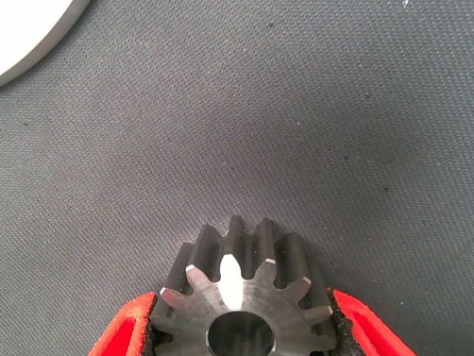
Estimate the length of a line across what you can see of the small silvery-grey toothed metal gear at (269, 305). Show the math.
Actual size ≈ 3.6 cm
Edges: (172, 338), (324, 288)
Apparent size = √((324 − 172)² + (338 − 288)²) = 160 px
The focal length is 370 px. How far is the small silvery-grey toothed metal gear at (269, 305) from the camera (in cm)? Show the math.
Distance from the camera = focal length × actual size / apparent size = 370 × 3.6 / 160 = 8.3 cm
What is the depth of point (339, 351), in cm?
8.2
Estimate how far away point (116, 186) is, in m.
0.10
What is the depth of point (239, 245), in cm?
8.5
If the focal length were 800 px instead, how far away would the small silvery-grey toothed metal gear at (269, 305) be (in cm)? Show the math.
Distance from the camera = focal length × actual size / apparent size = 800 × 3.6 / 160 = 18.0 cm
